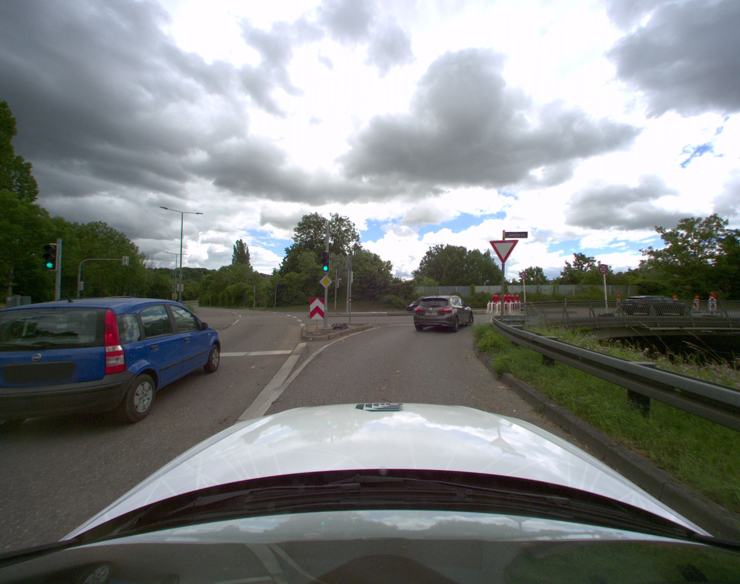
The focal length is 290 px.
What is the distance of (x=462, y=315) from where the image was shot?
42.6 feet

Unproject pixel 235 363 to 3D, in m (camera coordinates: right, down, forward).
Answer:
(-3.11, 1.63, 6.75)

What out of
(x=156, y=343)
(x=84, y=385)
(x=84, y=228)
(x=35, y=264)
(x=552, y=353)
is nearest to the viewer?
(x=84, y=385)

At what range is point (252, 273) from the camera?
202ft

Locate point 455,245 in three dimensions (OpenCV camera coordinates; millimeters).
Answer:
(17606, -9416, 59253)

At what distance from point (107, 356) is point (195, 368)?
186 centimetres

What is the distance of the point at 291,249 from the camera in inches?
1754

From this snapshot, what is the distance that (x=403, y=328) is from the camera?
43.5 feet

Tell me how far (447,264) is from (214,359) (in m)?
51.7

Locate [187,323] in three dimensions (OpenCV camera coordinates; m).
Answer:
(-3.14, 0.53, 5.05)

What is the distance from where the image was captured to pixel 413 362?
663cm

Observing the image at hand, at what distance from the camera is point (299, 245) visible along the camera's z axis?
161 feet

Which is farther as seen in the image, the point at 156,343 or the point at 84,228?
the point at 84,228

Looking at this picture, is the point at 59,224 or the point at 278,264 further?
the point at 278,264

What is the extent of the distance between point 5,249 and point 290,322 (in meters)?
22.4

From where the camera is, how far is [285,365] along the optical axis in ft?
21.4

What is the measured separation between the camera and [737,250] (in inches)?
1181

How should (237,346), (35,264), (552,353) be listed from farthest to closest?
(35,264) > (237,346) > (552,353)

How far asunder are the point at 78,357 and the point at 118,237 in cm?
4882

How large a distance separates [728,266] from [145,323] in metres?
48.2

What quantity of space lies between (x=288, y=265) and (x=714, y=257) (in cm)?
5298

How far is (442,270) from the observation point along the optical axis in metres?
57.9

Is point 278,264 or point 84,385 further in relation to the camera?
point 278,264
